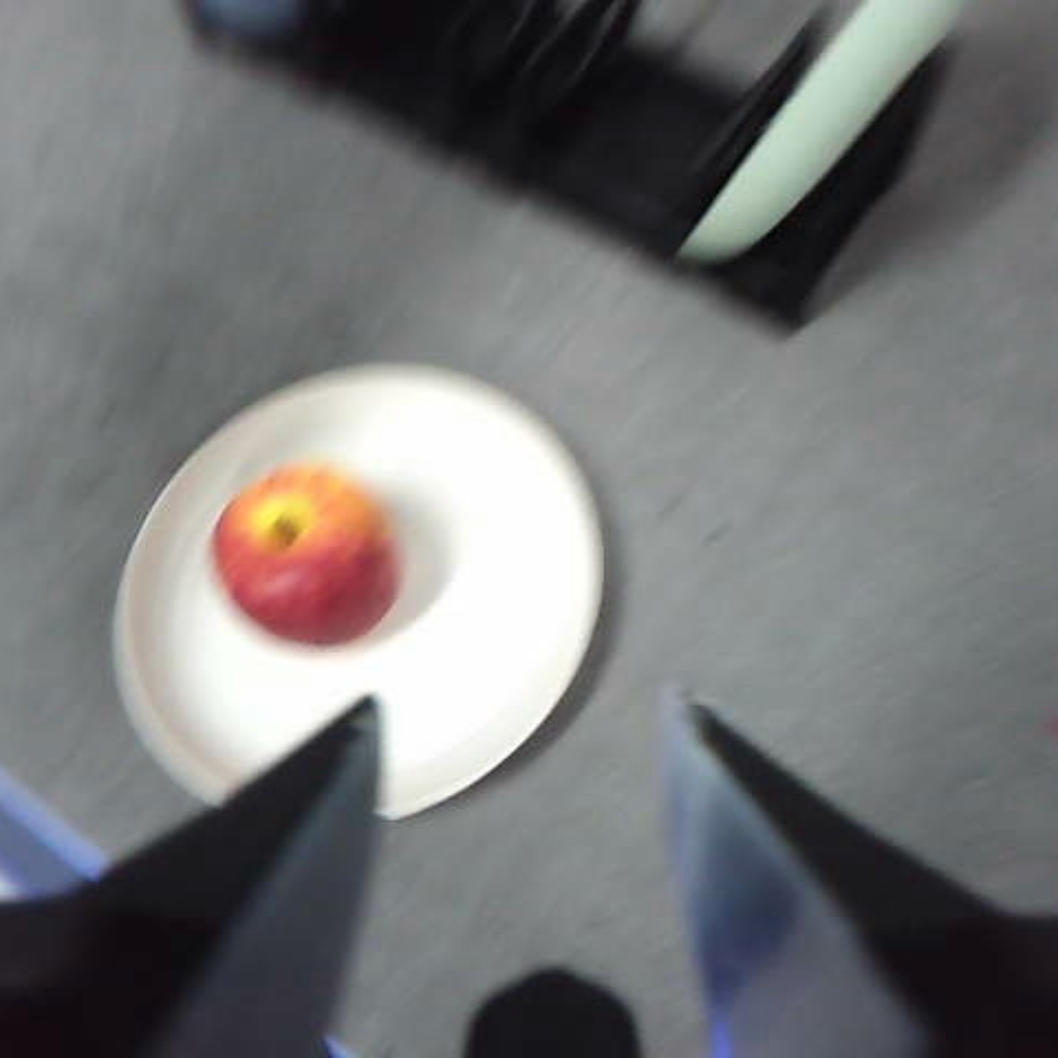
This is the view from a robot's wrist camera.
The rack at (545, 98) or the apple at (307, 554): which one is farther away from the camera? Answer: the rack
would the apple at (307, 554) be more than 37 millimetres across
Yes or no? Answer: yes
